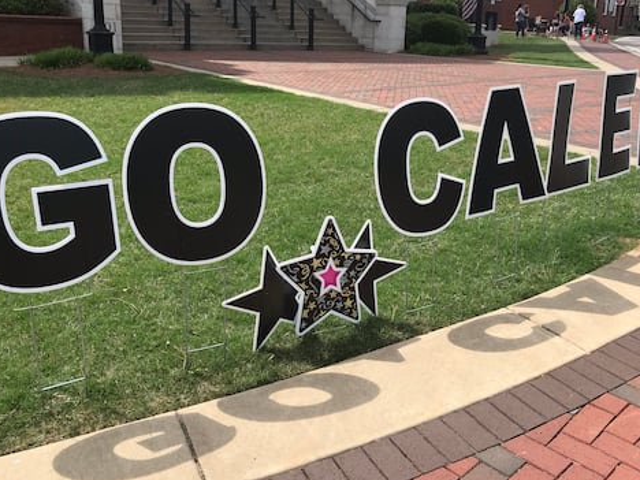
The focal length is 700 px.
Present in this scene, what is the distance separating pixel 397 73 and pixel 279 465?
12994 millimetres

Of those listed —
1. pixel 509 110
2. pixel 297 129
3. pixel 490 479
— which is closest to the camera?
pixel 490 479

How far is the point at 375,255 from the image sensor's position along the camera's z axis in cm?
357

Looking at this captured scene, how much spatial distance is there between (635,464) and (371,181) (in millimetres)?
3781

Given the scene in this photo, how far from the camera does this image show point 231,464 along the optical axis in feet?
8.65

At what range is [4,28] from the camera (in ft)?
45.7

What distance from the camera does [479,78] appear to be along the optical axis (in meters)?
14.3

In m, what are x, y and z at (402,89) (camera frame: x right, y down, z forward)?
(1.43, -2.61, 12.00)

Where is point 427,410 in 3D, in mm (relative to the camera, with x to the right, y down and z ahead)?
(458, 728, 2987)

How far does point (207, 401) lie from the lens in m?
3.03

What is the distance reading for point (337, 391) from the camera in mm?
3109

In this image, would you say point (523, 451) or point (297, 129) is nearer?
point (523, 451)

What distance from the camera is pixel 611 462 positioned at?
265 cm

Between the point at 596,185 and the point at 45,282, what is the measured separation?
5.15 m

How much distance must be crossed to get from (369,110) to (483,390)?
21.8 feet

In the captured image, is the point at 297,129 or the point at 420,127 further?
the point at 297,129

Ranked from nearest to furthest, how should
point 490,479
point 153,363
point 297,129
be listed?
1. point 490,479
2. point 153,363
3. point 297,129

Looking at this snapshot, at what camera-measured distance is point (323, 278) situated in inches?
135

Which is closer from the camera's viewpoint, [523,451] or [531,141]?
[523,451]

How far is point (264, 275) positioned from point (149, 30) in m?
15.2

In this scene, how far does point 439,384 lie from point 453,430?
33cm

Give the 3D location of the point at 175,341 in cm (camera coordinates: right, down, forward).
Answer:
(-70, 49, 347)

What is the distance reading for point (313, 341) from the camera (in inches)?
141
